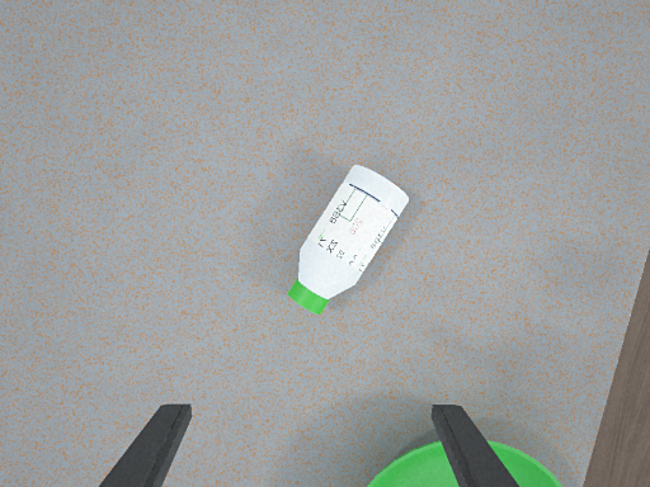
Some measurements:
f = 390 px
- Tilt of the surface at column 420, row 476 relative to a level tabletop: 5°
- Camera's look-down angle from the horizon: 86°
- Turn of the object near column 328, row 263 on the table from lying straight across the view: 58°
